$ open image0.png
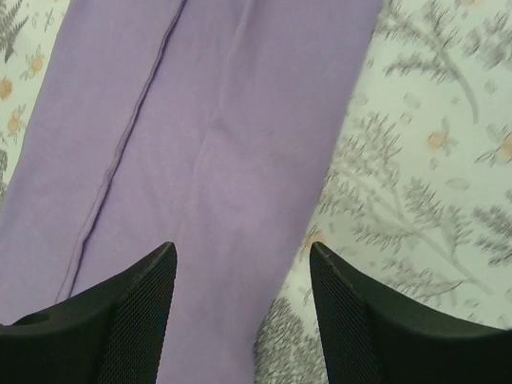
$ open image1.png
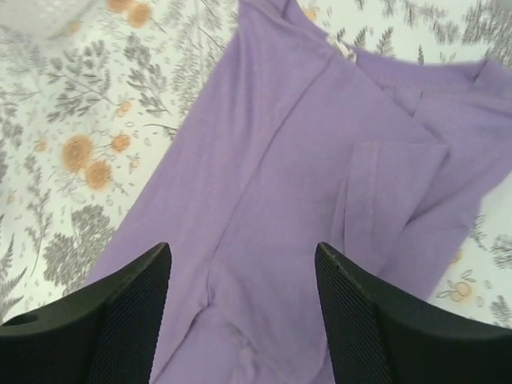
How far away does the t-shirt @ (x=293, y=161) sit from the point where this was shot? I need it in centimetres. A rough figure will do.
about 30 cm
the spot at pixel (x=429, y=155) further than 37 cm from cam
no
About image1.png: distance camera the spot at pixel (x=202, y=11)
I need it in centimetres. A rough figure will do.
about 37 cm
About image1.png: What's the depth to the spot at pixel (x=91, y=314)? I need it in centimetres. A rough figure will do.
about 8 cm
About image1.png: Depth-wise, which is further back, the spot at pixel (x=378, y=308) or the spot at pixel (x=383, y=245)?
the spot at pixel (x=383, y=245)
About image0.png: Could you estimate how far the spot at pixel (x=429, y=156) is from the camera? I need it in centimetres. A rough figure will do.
about 23 cm
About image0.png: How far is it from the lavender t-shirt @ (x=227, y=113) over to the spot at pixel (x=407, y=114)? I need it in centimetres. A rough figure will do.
about 12 cm
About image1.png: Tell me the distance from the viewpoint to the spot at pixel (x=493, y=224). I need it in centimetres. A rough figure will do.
about 25 cm
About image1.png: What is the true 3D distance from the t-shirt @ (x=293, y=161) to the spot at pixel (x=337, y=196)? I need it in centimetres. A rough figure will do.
about 5 cm
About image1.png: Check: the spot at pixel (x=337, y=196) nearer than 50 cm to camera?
yes
